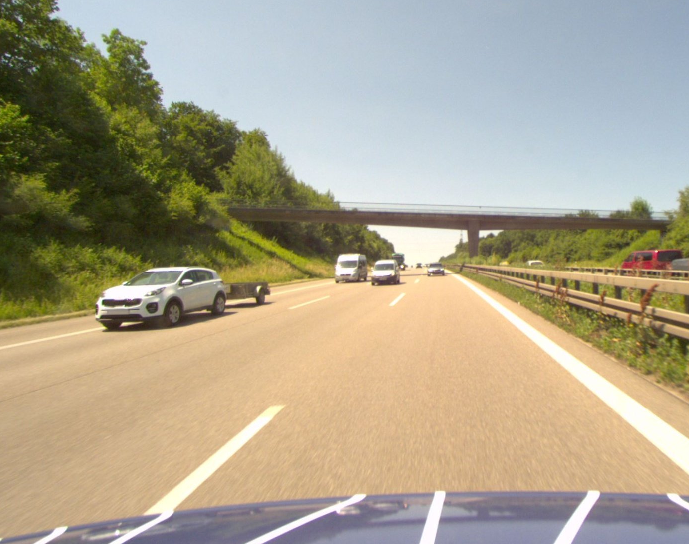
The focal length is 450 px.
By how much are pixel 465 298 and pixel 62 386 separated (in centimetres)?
1440

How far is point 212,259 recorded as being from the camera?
39.4 metres

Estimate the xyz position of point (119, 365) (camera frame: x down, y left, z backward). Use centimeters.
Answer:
(166, 380, -915)

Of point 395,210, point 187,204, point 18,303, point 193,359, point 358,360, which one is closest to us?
point 358,360

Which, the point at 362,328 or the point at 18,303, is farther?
the point at 18,303

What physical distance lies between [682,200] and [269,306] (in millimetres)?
50090

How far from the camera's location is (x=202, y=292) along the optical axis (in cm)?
1536

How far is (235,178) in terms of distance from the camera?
69.3 metres

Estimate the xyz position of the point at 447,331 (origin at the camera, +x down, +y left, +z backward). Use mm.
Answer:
(1404, -2541, -10521)

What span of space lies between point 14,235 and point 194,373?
67.9 feet

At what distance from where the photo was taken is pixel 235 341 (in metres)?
11.2

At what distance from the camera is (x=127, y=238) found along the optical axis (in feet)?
111

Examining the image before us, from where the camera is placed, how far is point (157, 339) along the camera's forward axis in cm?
1228

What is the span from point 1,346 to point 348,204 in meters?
44.2

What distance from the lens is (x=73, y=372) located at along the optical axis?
29.3ft

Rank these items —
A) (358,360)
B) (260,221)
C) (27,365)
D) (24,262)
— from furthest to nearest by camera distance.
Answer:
(260,221) > (24,262) > (27,365) > (358,360)

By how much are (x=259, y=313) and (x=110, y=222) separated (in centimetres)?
2013

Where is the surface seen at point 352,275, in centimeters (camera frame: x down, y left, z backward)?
(33, -115, -3865)

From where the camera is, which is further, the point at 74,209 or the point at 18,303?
the point at 74,209

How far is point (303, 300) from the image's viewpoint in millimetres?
22175

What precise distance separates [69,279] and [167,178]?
1968 centimetres

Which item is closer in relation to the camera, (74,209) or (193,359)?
(193,359)

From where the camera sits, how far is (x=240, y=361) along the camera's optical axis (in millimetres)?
8842
